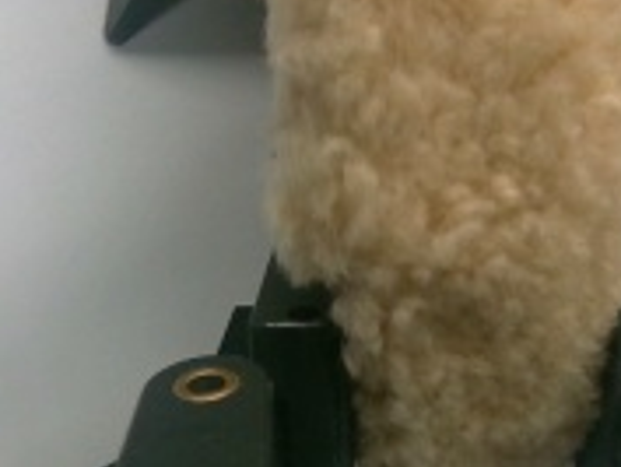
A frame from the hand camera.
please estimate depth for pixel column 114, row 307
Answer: about 15.4 centimetres
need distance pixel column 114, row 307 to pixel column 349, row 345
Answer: about 8.2 centimetres
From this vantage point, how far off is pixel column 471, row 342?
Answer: about 8.1 centimetres
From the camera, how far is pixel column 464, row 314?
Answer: about 8.0 centimetres
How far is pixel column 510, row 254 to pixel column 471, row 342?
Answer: about 1.1 centimetres
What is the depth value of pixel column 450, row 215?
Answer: about 7.9 centimetres
